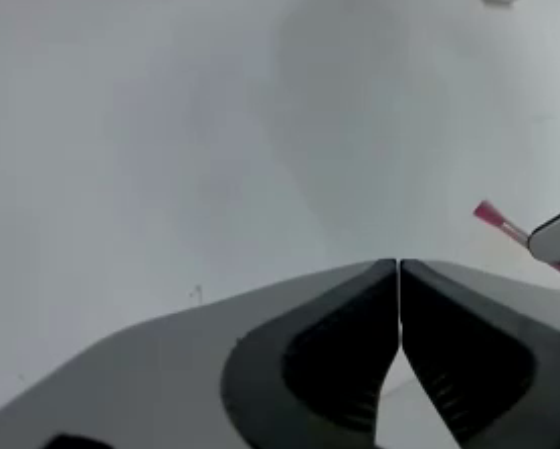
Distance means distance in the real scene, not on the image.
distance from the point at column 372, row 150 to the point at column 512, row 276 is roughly 32.1 cm
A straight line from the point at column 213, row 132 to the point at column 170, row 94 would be 5.9 cm long.
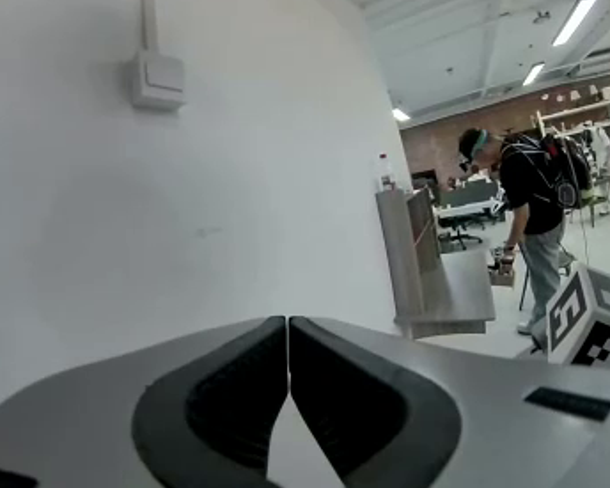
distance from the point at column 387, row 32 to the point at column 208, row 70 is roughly 263.4 cm
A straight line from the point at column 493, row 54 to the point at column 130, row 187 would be 453.0 cm long.
